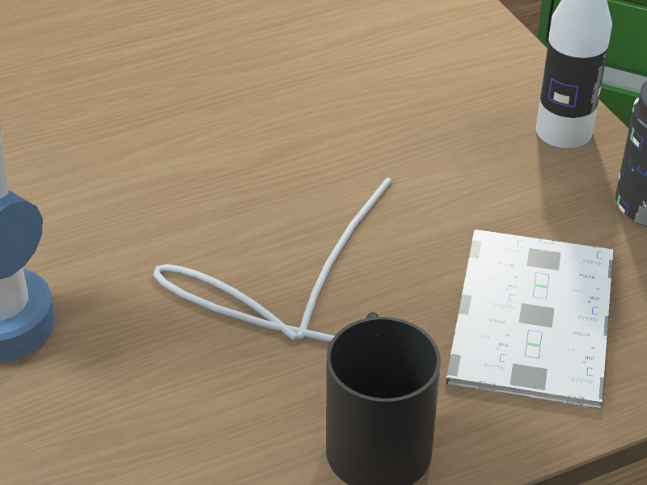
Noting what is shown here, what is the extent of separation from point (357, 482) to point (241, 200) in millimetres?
373

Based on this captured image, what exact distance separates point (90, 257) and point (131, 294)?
2.63 inches

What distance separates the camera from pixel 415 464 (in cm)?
104.9

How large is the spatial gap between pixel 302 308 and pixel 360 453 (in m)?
0.215

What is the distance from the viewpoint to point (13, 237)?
1089mm

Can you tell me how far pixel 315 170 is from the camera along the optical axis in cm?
135.9

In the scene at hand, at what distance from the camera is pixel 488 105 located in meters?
1.442

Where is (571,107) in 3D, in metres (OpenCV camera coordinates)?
(0.255, -0.139, 1.351)

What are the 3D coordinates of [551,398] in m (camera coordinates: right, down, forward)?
(0.196, 0.134, 1.132)

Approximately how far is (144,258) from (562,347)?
40.3 centimetres

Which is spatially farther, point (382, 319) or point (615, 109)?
point (615, 109)

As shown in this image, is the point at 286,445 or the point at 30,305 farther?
the point at 30,305

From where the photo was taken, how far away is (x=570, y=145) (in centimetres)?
138.5

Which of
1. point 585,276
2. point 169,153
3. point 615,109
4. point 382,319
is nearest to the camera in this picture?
point 382,319

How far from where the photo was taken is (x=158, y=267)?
4.074ft

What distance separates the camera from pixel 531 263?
124.5 centimetres

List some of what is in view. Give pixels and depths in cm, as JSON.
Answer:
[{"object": "mug", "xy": [377, 424], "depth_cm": 100.2}]

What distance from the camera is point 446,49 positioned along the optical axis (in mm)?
1520
